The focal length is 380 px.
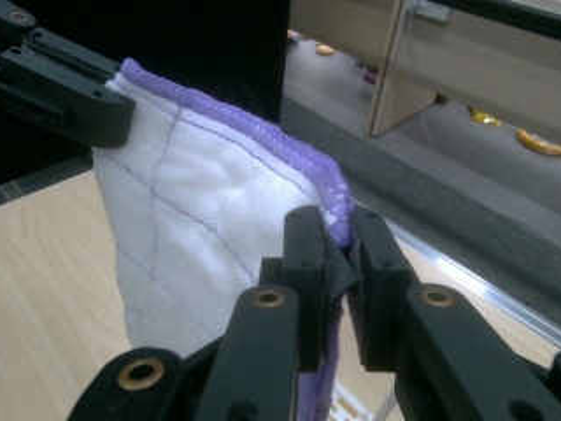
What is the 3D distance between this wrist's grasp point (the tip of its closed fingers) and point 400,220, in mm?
1378

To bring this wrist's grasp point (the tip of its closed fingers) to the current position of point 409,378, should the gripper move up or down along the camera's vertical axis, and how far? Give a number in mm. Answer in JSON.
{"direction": "down", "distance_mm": 24}

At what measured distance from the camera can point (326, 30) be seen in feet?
5.697

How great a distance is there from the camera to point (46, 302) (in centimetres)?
41.9

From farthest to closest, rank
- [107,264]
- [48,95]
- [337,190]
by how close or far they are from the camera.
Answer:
[107,264] → [48,95] → [337,190]

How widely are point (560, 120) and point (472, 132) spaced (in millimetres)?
649

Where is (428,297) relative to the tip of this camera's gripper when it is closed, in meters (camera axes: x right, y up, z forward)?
(0.014, -0.009, -0.045)

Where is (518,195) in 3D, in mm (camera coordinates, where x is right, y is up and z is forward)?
(997, 62, 1554)

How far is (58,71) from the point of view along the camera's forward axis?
0.129 meters

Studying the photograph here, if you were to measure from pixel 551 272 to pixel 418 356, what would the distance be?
1515 mm

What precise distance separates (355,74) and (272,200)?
2.357 metres

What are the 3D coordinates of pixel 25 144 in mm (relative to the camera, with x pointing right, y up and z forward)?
(-798, 206, 1215)

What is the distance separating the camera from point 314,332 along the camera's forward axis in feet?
0.245

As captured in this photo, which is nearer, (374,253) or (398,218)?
(374,253)

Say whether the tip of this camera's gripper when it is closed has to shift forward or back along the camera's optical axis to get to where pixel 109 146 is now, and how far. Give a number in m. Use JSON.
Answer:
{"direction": "forward", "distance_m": 0.032}

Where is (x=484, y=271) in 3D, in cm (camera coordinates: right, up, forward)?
(69.3, -20.5, 126.3)

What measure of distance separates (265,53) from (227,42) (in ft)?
0.492

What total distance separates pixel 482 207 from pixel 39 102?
161.9 centimetres

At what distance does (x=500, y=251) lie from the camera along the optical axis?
1.324 meters

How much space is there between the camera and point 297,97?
6.761 ft

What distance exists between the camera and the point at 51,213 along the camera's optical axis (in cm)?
51.3

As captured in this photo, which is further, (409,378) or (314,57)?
(314,57)

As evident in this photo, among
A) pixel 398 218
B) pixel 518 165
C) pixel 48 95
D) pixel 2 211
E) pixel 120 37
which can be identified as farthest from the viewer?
pixel 518 165

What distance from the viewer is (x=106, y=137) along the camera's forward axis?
0.140 m

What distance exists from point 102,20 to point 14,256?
2.894 ft

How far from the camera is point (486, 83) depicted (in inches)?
53.33

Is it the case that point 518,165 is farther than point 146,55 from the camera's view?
Yes
